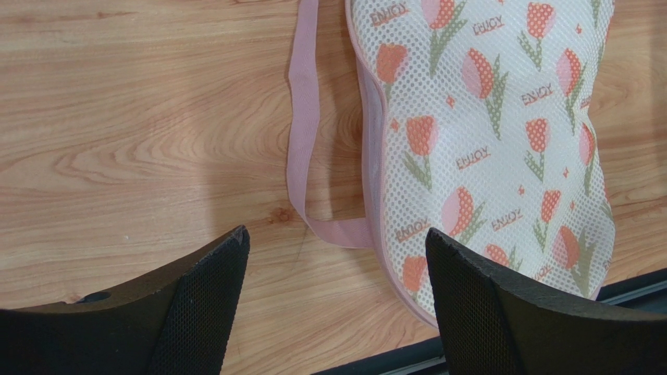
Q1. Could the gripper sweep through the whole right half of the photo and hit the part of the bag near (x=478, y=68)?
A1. yes

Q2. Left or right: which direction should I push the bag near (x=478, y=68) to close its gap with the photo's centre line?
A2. left

